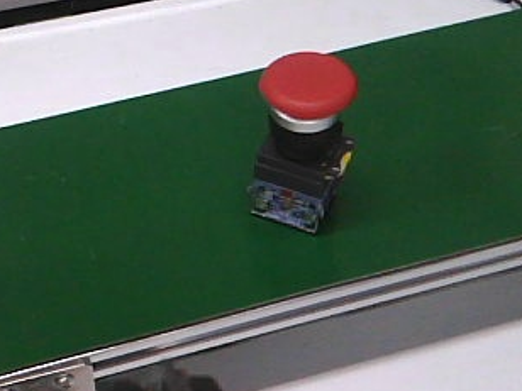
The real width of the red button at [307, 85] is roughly 1.4in.
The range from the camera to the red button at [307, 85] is 12.7in.
